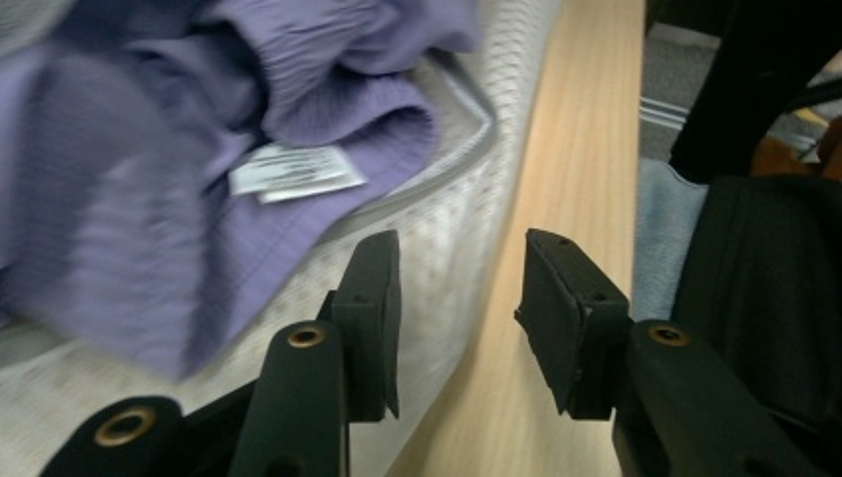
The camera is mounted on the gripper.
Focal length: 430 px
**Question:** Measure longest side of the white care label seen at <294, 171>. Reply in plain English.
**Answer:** In the real world, the longest dimension of the white care label seen at <294, 171> is about 3.4cm.

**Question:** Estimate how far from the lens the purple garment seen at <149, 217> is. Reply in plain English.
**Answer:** The z-distance from the camera to the purple garment seen at <149, 217> is 11.5cm.

